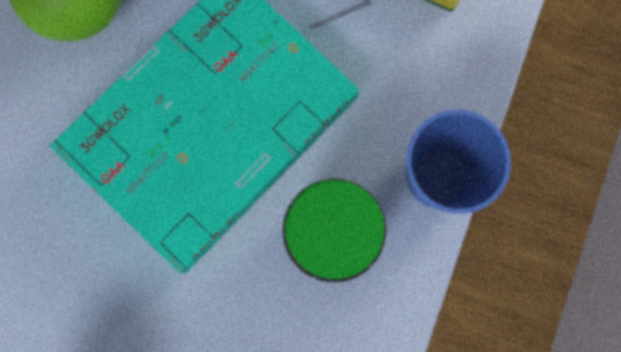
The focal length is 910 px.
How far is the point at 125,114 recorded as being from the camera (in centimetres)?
65.0

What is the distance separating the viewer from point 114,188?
2.115 ft

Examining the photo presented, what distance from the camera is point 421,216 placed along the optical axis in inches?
26.63

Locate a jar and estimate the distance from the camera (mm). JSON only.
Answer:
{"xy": [333, 231], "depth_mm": 533}

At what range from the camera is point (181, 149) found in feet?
2.123

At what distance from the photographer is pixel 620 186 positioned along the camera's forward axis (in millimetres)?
1441

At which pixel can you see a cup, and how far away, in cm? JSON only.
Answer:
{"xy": [456, 162], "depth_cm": 67.7}
